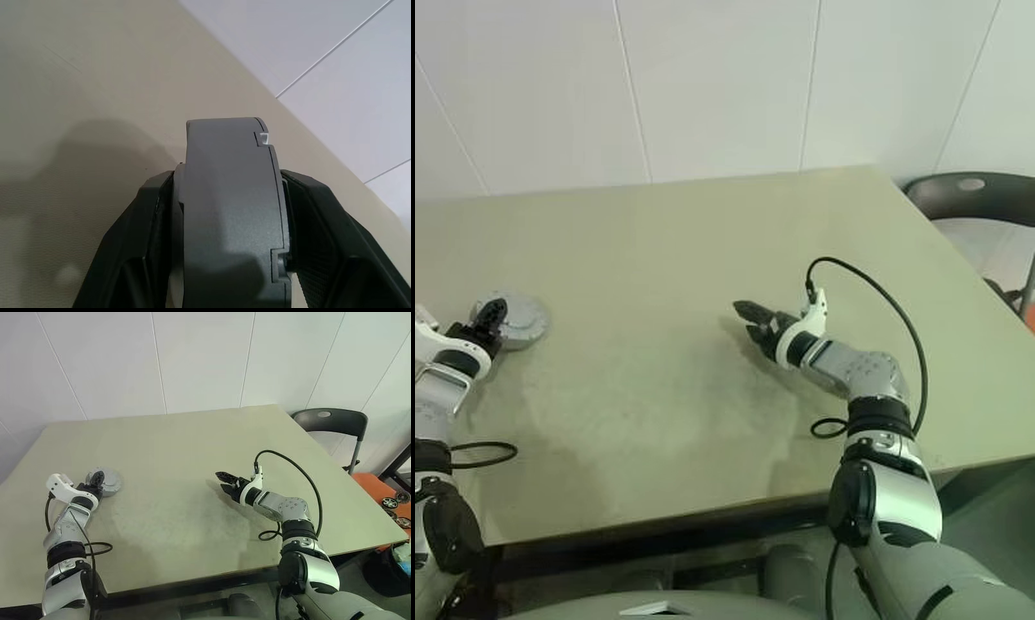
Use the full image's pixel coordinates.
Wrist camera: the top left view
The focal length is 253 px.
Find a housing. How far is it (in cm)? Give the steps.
Pixel: (232, 211)
Edges: (184, 215), (286, 211)
Size in the image = √((286 − 184)² + (215 − 211)²) = 102 px
Real size ≈ 2.8 cm
Depth = focal length × real size ÷ size in the image = 253 × 2.8 ÷ 102 = 6.9 cm
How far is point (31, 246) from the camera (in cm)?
8.9
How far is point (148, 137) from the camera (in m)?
0.15
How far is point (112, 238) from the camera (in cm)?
6.3
